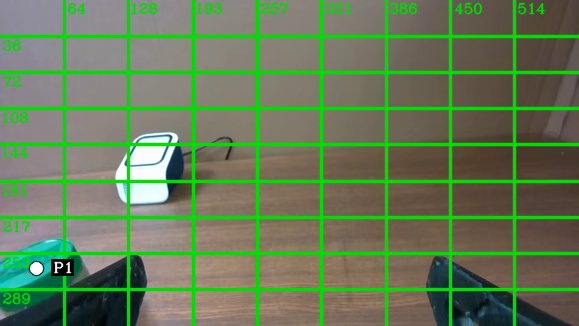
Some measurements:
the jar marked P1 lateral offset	Left 22.0 cm
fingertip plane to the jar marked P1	12.0 cm
